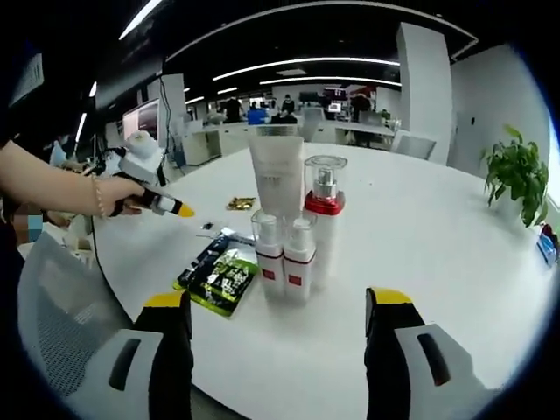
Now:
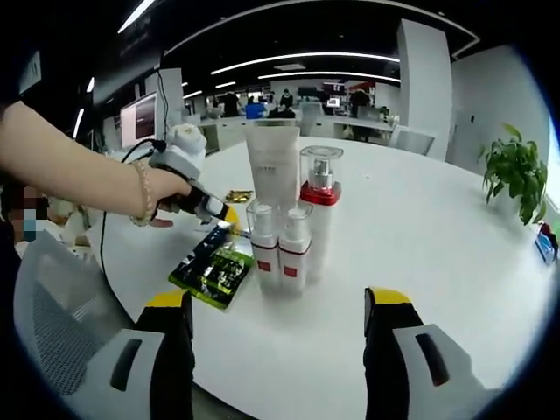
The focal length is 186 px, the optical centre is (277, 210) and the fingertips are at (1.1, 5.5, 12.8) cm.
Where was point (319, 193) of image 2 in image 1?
[324, 203]
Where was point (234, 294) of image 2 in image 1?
[238, 301]
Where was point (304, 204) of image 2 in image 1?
[308, 214]
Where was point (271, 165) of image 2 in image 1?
[276, 175]
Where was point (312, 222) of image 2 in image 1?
[317, 232]
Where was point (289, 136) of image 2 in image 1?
[293, 146]
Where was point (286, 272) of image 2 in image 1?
[291, 280]
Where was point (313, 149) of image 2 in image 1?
[317, 159]
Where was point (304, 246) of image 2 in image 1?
[309, 255]
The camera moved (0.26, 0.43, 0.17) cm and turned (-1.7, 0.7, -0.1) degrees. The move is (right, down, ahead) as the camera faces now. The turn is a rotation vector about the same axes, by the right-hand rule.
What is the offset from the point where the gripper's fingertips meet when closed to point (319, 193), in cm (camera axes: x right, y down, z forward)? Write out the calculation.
In image 1: (324, 203)
Lens distortion: small
With the camera's turn undone = (324, 203) rotated by (1.7, -0.7, 0.1) degrees = (322, 198)
Disparity in y = 198 - 193 = 5 px, too small to triangulate
Depth by eye ≈ 17.2 cm
Right of the camera = (x - centre x) × depth / focal length = (319 - 277) × 17.2 / 186 = 3.9 cm
Down from the camera = (y - centre y) × depth / focal length = (193 - 210) × 17.2 / 186 = -1.6 cm
Offset = (right, down, depth) - fingertips = (3.9, -1.6, 17.2) - (1.1, 5.5, 12.8) = (2.8, -7.1, 4.4) cm
Would closing now pinch that exact spot? no
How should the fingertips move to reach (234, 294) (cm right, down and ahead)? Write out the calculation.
In image 1: (238, 301)
Lens distortion: small
With the camera's turn undone = (238, 301) rotated by (1.7, -0.7, 0.1) degrees = (236, 294)
Disparity in x = 236 - 234 = 2 px, too small to triangulate
Depth by eye ≈ 22.0 cm
Right of the camera ≈ -5.6 cm
Down from the camera ≈ 10.9 cm
Offset = (right, down, depth) - fingertips = (-5.6, 10.9, 22.0) - (1.1, 5.5, 12.8) = (-6.7, 5.4, 9.2) cm
Would closing now pinch that exact spot? no
